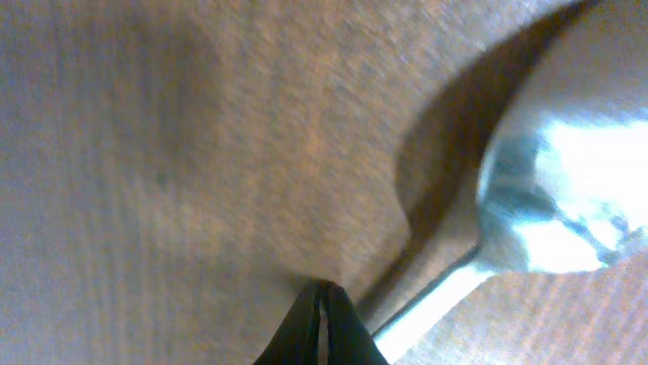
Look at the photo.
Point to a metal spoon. 552,203
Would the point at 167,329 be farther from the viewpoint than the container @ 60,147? I don't see any container in this image.
